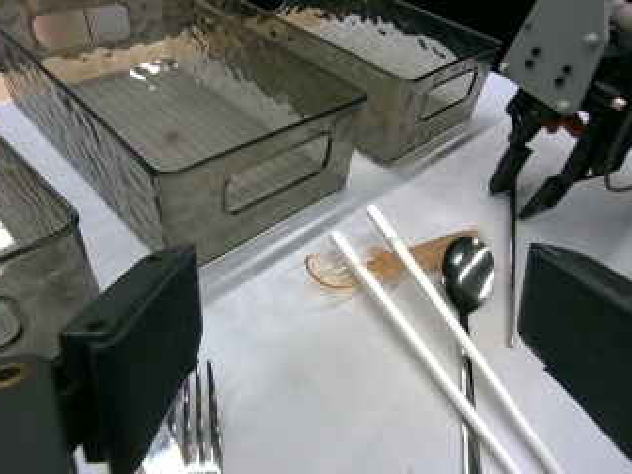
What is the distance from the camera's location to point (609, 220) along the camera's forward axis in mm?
344

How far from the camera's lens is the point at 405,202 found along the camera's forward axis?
0.330m

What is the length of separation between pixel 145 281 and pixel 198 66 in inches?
15.15

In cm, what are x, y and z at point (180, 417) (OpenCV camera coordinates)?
(-6.1, 8.2, 19.5)

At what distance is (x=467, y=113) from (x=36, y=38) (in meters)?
0.389

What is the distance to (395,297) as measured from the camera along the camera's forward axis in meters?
0.263

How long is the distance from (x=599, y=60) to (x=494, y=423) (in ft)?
0.662

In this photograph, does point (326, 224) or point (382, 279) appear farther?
point (326, 224)

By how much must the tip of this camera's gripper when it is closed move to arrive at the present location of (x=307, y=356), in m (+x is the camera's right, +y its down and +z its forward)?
(-0.017, 0.056, 0.114)

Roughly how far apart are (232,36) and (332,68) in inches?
3.51

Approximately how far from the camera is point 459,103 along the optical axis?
38.9cm

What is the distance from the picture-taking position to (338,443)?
7.77 inches

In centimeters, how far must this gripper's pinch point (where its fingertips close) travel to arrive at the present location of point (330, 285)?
15.2

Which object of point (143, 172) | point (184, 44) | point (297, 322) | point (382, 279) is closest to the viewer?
point (143, 172)

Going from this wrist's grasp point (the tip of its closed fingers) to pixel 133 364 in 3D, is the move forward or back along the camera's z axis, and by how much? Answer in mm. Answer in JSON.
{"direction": "back", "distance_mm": 46}

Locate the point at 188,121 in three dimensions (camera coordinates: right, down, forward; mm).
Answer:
(-109, -99, 369)

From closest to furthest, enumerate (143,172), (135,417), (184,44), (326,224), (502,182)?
(135,417) < (143,172) < (326,224) < (502,182) < (184,44)

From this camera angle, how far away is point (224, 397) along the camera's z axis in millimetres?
207

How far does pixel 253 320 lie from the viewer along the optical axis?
0.239m

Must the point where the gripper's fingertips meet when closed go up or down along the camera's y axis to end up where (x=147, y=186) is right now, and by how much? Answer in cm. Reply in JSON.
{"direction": "up", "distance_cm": 3.3}

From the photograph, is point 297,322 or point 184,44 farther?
point 184,44

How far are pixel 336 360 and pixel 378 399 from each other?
0.029 metres

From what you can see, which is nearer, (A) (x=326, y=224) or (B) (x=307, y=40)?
(A) (x=326, y=224)

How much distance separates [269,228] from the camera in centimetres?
28.8

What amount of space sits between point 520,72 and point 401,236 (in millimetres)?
130

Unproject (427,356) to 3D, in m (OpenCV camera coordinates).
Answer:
(0.060, 0.064, 0.227)

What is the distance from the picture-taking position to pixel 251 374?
0.217 m
